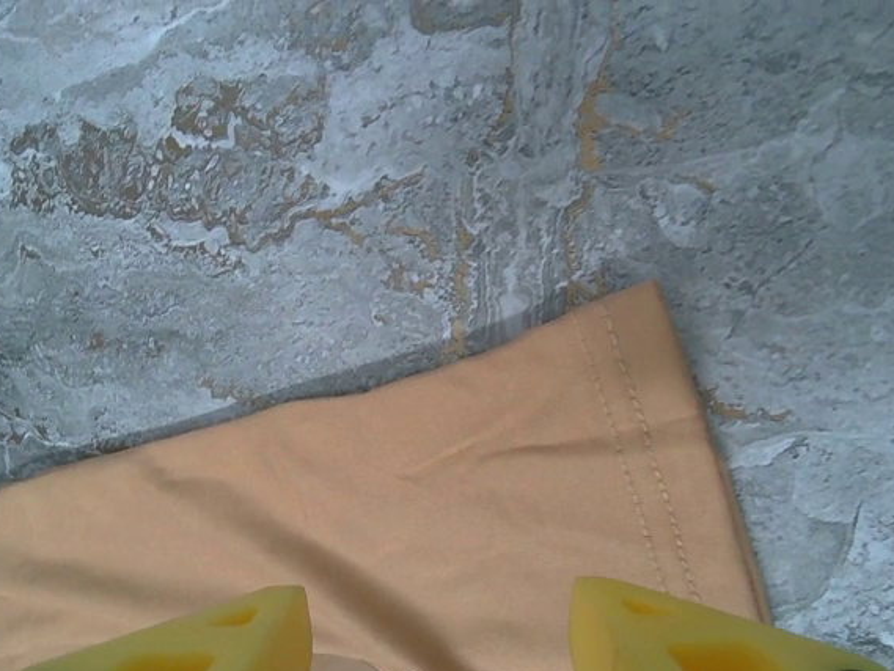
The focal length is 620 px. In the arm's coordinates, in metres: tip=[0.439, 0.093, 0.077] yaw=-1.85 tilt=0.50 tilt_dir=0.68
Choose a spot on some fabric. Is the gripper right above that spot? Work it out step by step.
Fabric: pixel (439, 503)
Where the gripper would land: (539, 486)
Offset right in the picture ≈ -0.027 m
Offset up in the picture ≈ -0.008 m
Picture right, in the arm's axes = (cos(yaw), sin(yaw)) = (cos(-1.85), sin(-1.85)) = (-0.276, -0.961)
Picture up, in the arm's axes = (-sin(yaw), cos(yaw)) = (0.961, -0.276)
Move = offset right × picture right + offset up × picture up = -0.027 × (-0.276, -0.961) + (-0.008) × (0.961, -0.276) = (0.000, 0.028) m
Goal = tip + move = (0.439, 0.093) + (0.000, 0.028) = (0.439, 0.121) m
Distance to move = √(0.000² + 0.028²) = 0.028 m
Lined up (within 0.02 m)? 0.028 ≥ 0.02, so no
